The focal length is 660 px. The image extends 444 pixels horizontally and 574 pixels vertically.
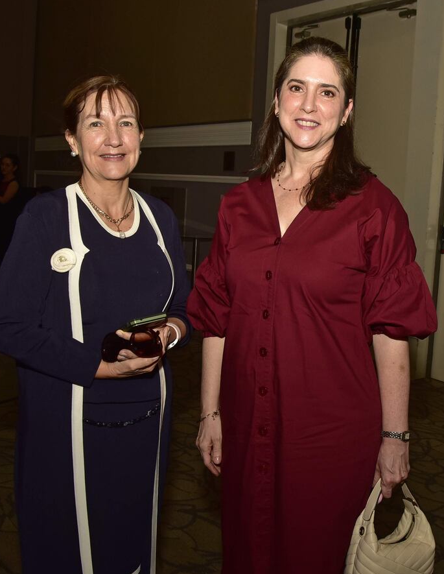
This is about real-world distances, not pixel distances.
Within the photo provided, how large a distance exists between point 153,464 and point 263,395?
344 millimetres

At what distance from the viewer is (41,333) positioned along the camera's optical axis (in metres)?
1.48

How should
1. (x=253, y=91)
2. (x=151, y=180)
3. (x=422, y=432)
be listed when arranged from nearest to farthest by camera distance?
(x=422, y=432)
(x=253, y=91)
(x=151, y=180)

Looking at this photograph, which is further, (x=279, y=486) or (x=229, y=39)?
(x=229, y=39)

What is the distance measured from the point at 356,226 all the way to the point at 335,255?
0.28 ft

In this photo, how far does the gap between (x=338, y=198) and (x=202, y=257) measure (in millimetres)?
4960

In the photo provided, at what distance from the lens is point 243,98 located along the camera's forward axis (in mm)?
6032

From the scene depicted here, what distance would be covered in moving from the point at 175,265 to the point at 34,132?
29.4 ft

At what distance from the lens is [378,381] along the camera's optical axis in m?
1.64

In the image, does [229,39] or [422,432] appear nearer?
[422,432]

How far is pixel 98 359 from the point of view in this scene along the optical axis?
1.52m

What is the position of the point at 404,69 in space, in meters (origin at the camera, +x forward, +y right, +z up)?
(4.85, 1.36, 1.61)

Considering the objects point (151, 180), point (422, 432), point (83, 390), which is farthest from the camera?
point (151, 180)

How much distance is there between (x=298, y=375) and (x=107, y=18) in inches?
292

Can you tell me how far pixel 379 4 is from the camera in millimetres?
4858

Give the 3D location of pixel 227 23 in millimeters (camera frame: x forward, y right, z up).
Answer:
(6156, 49, 2487)

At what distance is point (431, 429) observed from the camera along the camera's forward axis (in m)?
3.89

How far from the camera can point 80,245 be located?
155 cm

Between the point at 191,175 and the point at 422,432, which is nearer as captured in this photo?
the point at 422,432

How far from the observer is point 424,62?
451 centimetres

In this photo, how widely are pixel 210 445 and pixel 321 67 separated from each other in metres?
1.03

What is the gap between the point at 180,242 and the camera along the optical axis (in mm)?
1924

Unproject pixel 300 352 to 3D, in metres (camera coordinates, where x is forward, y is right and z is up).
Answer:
(1.59, 0.19, -0.16)
